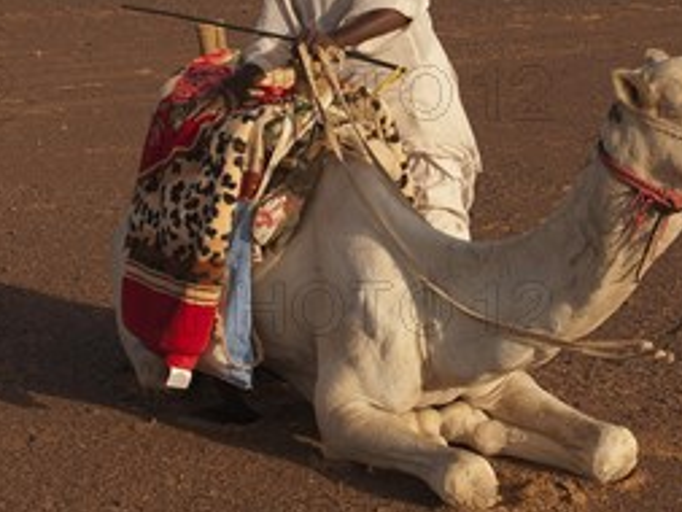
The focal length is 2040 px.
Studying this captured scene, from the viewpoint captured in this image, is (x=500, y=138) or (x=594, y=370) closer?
(x=594, y=370)

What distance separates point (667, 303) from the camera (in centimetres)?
875

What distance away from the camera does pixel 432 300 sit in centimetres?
601

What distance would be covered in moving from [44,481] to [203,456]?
53cm

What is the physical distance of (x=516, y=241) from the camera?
5724 millimetres

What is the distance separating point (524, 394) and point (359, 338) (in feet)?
1.89

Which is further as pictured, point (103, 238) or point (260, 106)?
point (103, 238)

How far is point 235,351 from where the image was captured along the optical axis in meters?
6.54

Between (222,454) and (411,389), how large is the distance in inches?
35.4

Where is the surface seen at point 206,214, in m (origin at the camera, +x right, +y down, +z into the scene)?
(-0.43, -0.13, 6.56)

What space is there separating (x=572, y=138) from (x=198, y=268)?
7.20m

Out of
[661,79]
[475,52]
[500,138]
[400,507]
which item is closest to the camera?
[661,79]

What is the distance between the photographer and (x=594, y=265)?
5.43 m

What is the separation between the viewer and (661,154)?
5.10 meters

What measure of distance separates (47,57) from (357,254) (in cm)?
1307

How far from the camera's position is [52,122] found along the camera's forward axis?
47.9 ft

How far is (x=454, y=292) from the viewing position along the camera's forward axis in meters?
5.91

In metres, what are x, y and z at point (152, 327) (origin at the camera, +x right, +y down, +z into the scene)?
(-0.62, 0.24, 6.82)

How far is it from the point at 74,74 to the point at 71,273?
8.30 meters

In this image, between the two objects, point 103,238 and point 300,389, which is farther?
point 103,238

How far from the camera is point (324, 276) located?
6313mm

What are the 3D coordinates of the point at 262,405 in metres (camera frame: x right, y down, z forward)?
(-0.28, 0.53, 7.27)

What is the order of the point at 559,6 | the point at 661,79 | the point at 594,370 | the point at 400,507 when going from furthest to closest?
1. the point at 559,6
2. the point at 594,370
3. the point at 400,507
4. the point at 661,79
